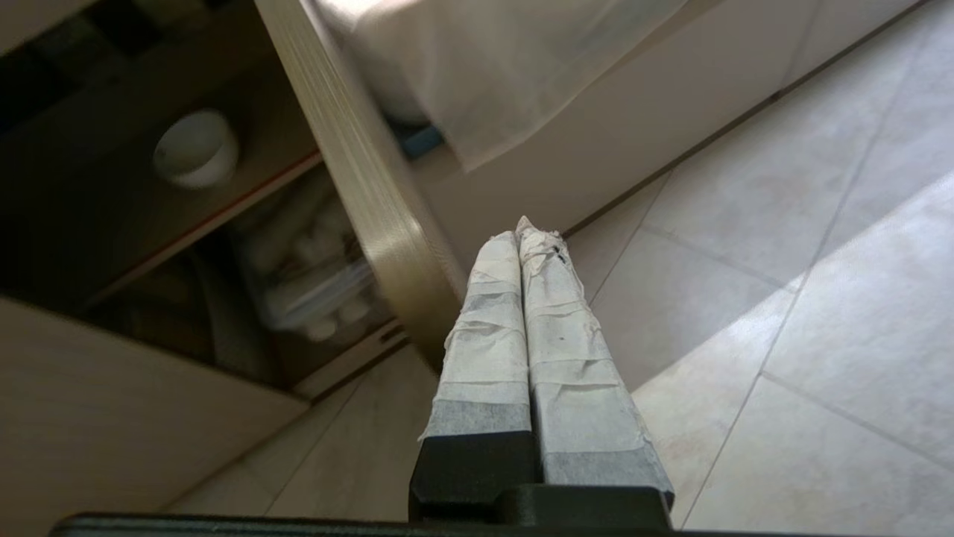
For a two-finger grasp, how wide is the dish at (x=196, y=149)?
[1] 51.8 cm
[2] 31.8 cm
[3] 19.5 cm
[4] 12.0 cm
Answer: 4
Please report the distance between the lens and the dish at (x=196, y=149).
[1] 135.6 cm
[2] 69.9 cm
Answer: 2
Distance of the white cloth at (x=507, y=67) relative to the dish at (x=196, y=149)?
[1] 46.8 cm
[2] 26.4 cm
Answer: 1
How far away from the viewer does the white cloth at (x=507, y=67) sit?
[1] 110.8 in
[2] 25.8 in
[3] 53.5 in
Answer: 2
